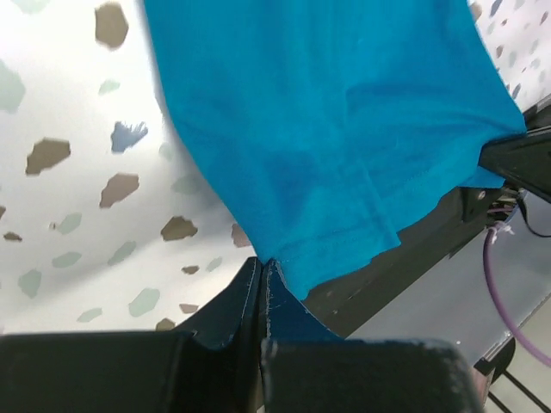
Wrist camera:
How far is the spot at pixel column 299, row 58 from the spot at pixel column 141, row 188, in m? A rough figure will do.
0.11
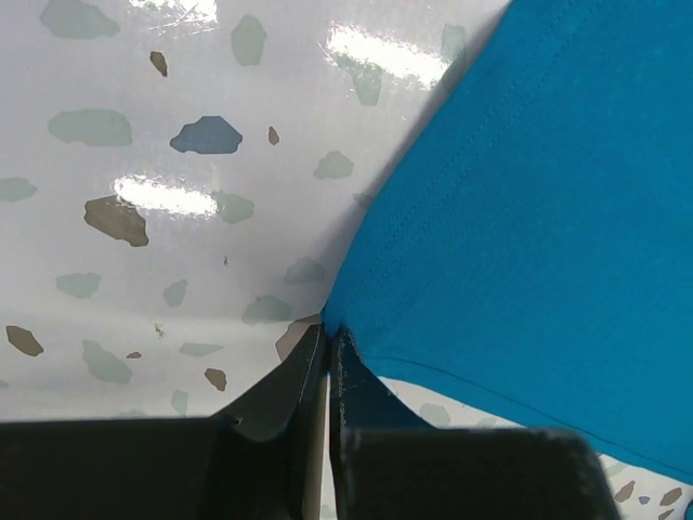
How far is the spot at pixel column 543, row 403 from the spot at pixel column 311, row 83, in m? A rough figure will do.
0.18
